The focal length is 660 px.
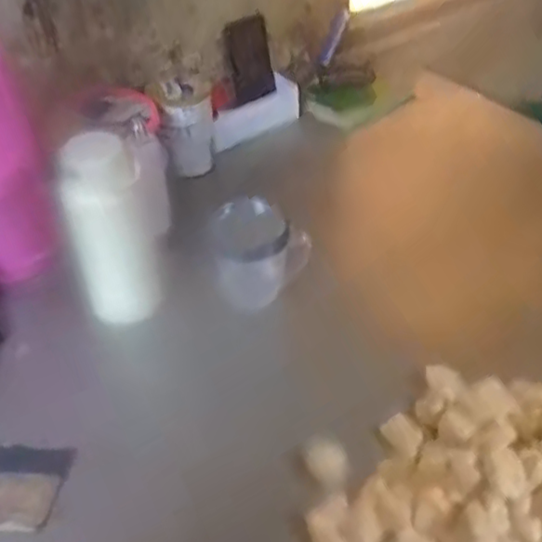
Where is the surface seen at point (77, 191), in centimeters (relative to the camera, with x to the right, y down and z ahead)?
(-19.5, -8.1, 67.2)

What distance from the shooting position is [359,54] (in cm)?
131.6

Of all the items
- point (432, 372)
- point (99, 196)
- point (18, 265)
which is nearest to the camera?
point (99, 196)

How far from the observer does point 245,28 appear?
113.1cm

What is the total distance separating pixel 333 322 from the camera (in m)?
0.83

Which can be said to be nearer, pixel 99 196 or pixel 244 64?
pixel 99 196

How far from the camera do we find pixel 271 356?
0.83 meters

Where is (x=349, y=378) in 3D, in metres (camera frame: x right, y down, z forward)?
(0.103, 0.142, 0.870)

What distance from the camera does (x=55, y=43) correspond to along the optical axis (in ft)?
3.14

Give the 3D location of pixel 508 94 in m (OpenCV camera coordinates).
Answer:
(0.596, -0.442, 1.668)

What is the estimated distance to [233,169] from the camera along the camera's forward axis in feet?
3.41

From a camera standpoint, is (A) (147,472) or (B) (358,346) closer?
(A) (147,472)

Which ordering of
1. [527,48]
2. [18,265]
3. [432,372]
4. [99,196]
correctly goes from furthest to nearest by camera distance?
[527,48], [18,265], [432,372], [99,196]

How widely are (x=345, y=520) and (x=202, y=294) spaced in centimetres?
32.2

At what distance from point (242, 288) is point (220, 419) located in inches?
6.56

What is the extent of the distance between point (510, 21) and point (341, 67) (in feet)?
1.73

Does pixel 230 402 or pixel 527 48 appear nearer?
pixel 230 402

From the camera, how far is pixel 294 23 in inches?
46.05

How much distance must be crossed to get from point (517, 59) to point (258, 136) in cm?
86.4

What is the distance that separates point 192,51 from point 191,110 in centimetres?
17.6

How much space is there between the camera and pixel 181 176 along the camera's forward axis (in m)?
1.01

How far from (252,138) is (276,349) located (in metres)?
0.41

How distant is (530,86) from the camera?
1.69m
